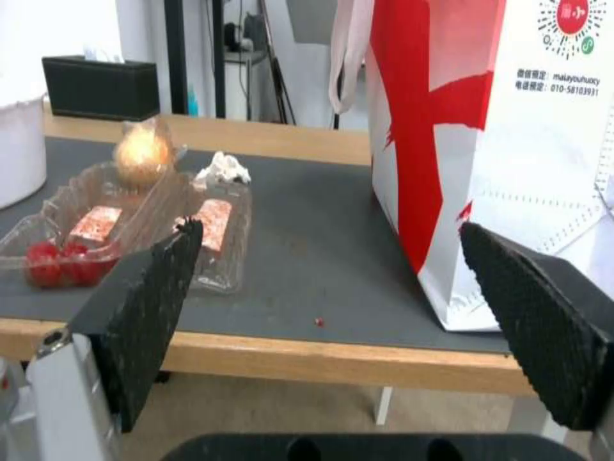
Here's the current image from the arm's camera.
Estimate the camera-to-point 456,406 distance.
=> 125.3 centimeters
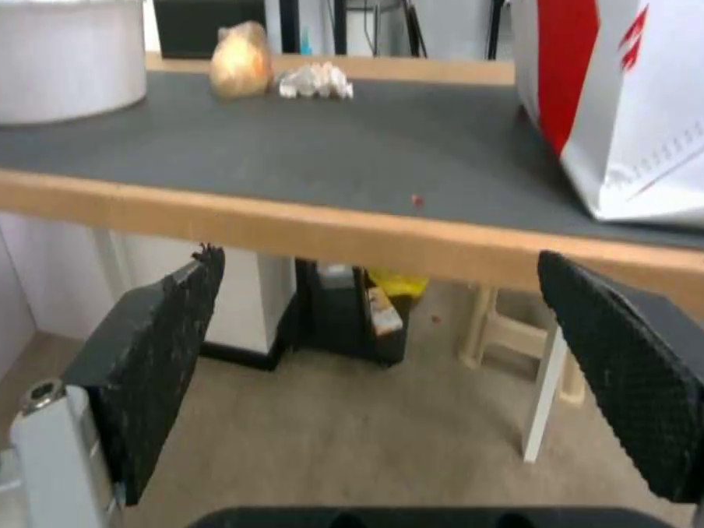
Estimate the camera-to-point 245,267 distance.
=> 118.4 centimeters
